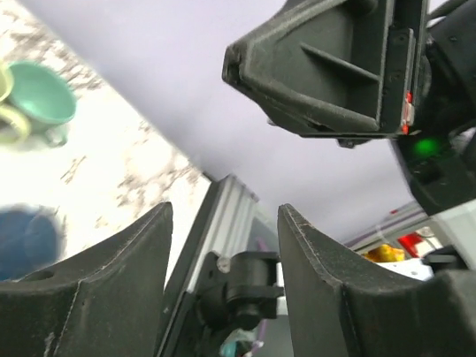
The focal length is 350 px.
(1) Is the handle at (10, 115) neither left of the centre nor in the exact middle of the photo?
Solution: no
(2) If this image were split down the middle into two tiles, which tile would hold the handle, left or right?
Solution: left
